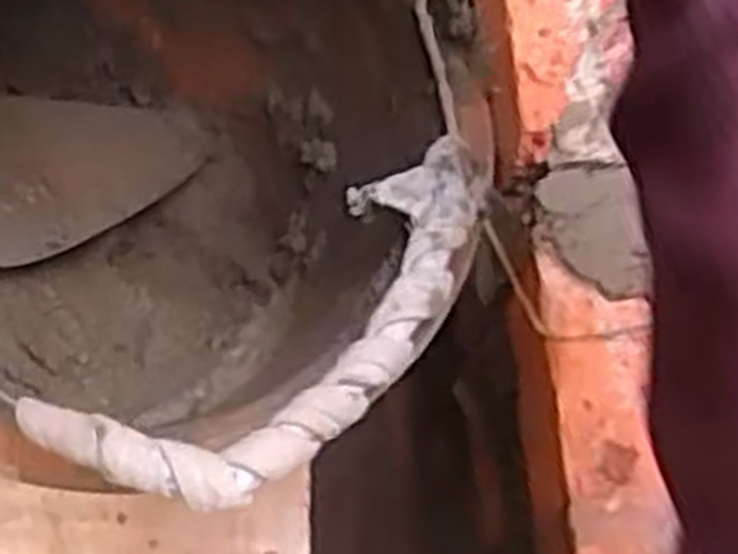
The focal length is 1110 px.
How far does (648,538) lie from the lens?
0.440 meters

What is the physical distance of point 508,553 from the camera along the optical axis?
0.510 m

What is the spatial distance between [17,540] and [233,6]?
0.767 ft

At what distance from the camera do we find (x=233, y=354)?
16.10 inches

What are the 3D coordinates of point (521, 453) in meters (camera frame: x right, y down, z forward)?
(0.056, 0.070, 0.495)

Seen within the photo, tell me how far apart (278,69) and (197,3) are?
4.5 centimetres

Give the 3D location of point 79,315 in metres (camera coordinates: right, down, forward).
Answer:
(-0.110, 0.016, 0.416)

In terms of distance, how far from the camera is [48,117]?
0.445 m

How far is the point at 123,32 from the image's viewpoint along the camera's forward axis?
0.479 m

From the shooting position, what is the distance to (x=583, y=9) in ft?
1.720

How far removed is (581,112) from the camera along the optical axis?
0.502m

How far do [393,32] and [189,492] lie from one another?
183mm

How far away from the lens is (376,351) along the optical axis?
0.298 m

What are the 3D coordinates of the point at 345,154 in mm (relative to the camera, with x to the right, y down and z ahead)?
(-10, -46, 422)

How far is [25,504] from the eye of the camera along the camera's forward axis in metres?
0.446
